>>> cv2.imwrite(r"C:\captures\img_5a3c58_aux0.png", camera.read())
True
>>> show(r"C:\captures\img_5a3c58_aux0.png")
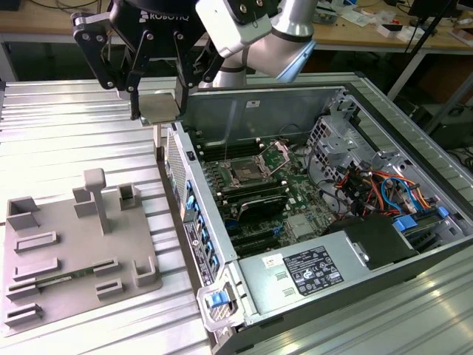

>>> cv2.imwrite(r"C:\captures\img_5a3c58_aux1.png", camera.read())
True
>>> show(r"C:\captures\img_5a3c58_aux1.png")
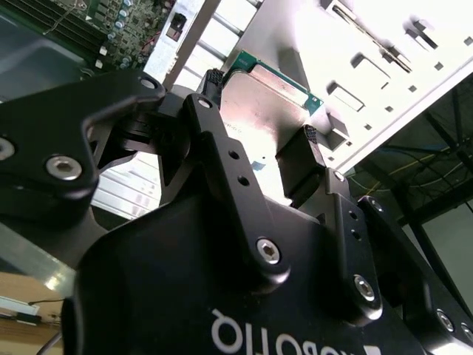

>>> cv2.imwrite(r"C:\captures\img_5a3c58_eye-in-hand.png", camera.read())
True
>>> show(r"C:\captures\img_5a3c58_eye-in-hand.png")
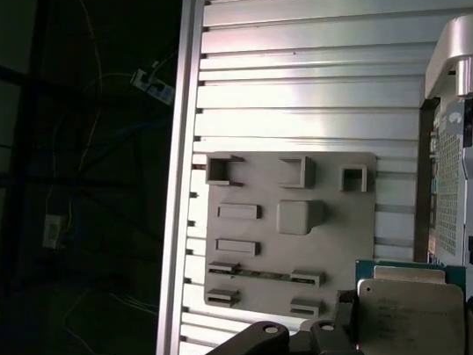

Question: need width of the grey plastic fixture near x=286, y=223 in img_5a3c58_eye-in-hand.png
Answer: About 0.206 metres.

